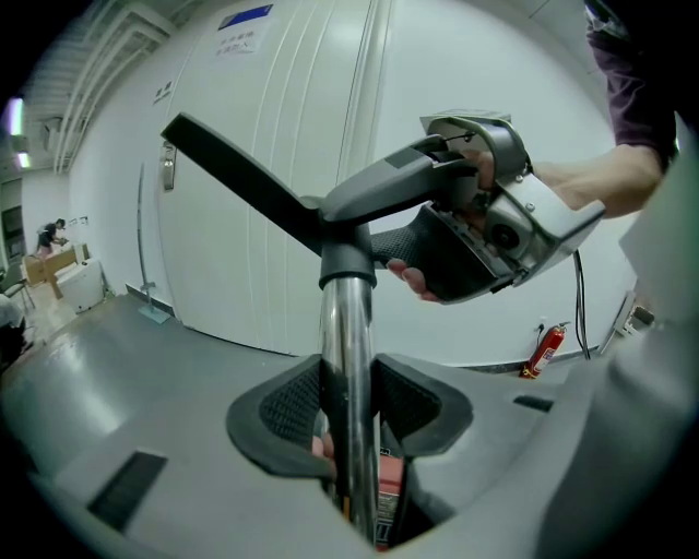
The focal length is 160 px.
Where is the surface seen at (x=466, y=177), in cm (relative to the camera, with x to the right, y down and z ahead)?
(8.2, -7.1, 9.2)

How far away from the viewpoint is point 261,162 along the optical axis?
472mm

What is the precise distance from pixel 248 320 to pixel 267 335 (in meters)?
0.119

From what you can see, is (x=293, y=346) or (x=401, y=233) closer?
(x=401, y=233)

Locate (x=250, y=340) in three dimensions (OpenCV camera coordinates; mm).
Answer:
(-529, 333, 770)

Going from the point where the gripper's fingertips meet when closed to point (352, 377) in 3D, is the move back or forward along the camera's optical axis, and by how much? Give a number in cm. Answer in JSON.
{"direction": "back", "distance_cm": 2.6}

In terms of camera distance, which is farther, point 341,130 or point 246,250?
point 246,250

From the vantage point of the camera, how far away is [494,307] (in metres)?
0.645

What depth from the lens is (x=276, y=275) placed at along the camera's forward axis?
62.8cm

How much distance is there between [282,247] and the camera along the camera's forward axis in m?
0.586

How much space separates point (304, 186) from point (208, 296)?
714 mm

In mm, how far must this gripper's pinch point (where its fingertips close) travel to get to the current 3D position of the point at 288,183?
587

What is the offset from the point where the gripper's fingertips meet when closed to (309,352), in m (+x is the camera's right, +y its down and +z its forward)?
(-0.212, 0.323, 0.668)

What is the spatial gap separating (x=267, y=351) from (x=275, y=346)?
0.078 m

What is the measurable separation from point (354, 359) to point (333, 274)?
5.5 cm

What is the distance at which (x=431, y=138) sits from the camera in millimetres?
95

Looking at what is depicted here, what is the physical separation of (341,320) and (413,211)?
0.545 metres

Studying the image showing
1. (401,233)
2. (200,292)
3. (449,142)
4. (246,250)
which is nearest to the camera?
(449,142)

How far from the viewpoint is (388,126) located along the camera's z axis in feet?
1.390

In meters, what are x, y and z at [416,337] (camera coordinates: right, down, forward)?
(0.311, 0.283, 0.717)

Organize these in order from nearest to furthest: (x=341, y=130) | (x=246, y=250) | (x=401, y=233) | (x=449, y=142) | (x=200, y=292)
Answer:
1. (x=449, y=142)
2. (x=401, y=233)
3. (x=341, y=130)
4. (x=246, y=250)
5. (x=200, y=292)

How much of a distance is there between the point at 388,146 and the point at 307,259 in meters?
0.484

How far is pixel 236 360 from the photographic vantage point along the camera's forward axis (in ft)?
2.307

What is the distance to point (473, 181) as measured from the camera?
0.094 metres

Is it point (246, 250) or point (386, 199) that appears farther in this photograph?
point (246, 250)

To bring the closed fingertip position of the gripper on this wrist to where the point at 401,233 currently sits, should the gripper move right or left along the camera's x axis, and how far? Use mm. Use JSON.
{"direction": "right", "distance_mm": 41}

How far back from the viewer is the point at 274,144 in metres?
0.451
